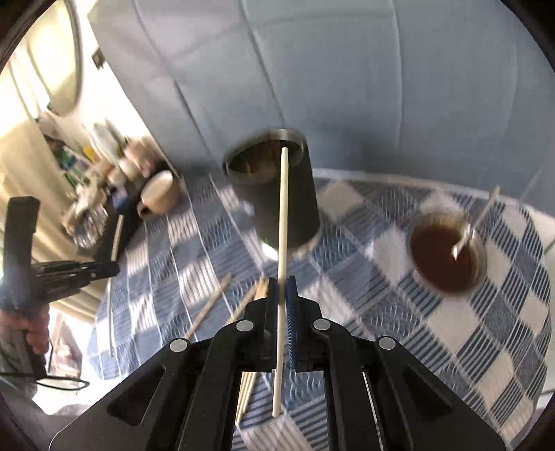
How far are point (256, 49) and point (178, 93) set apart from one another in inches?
7.97

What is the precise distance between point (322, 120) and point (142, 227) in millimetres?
501

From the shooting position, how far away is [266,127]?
1.204 ft

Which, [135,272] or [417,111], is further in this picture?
[135,272]

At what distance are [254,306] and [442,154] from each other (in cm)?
38.9

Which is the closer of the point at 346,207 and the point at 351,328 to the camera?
the point at 351,328

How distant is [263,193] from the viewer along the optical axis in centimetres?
23.4

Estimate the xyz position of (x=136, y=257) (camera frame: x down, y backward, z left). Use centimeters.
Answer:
(6.5, -43.2, 34.0)

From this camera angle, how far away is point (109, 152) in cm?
49.8

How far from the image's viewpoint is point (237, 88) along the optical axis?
308mm

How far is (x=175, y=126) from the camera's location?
423mm

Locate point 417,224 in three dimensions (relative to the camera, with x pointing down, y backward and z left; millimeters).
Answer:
(-10, -268, -209)

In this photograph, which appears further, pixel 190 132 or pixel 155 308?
pixel 190 132

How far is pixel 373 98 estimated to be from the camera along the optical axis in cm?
25.2

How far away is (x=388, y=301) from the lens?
256 millimetres

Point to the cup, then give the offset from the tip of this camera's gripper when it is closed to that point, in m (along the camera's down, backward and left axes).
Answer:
(274,194), offset (-0.077, -0.108, 0.004)

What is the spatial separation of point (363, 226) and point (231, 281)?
23.8 cm

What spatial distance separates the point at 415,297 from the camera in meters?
0.246
